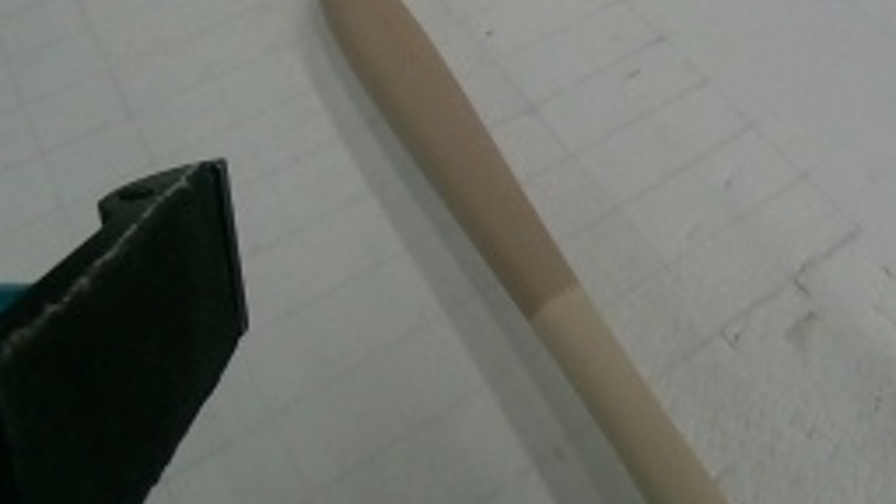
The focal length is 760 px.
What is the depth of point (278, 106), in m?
0.203
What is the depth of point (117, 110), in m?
0.202
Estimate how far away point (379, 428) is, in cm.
15.6
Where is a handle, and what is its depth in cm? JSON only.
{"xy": [397, 64], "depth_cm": 19.9}
